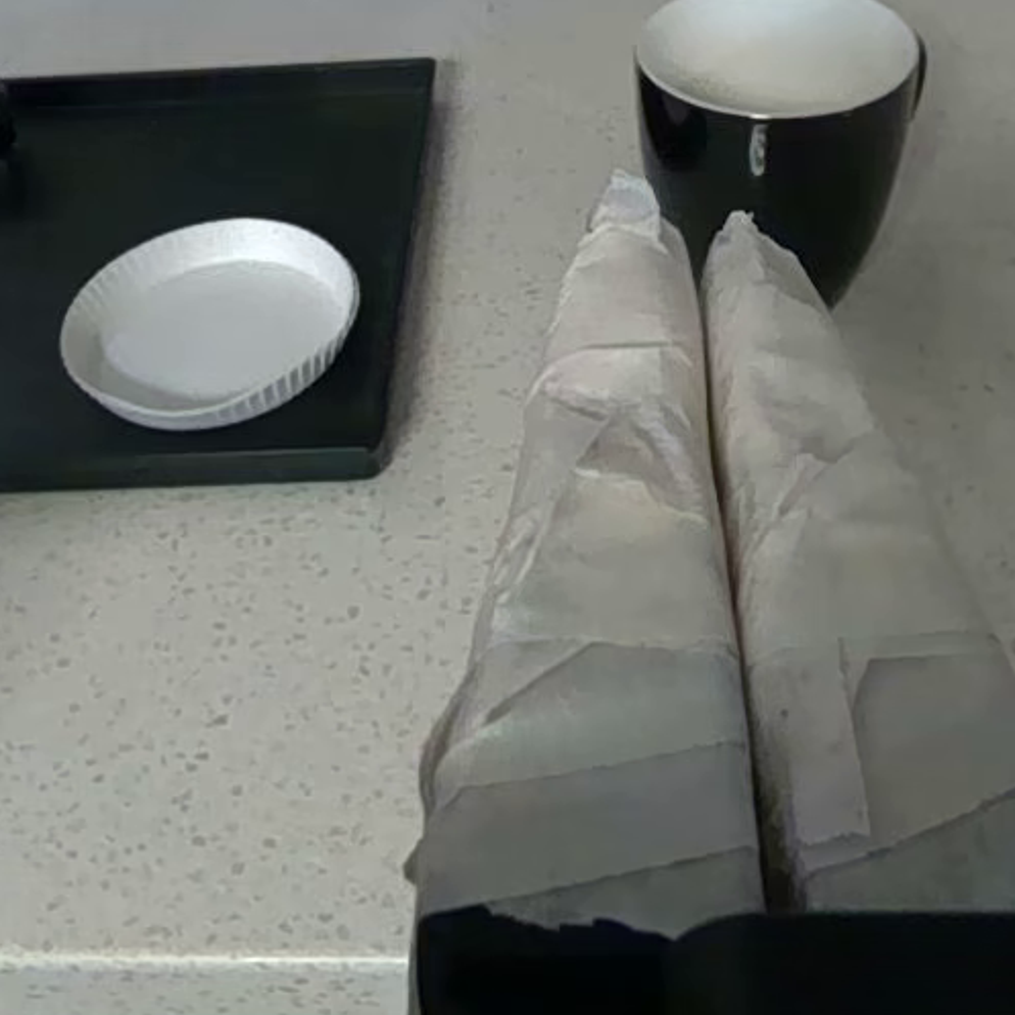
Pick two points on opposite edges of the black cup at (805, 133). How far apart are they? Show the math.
Real size ~ 8.4 cm
Opposite edges: (636, 77), (897, 164)
Apparent size = sqrt((897 - 636)**2 + (164 - 77)**2) = 275 px
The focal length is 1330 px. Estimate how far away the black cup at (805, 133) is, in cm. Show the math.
Depth = focal length * real size / apparent size = 1330 * 8.4 / 275 = 40.6 cm
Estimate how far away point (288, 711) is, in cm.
35.2
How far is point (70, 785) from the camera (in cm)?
33.9
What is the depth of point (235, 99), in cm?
58.8
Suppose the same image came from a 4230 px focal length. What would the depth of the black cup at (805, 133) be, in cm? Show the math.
Depth = focal length * real size / apparent size = 4230 * 8.4 / 275 = 129.2 cm
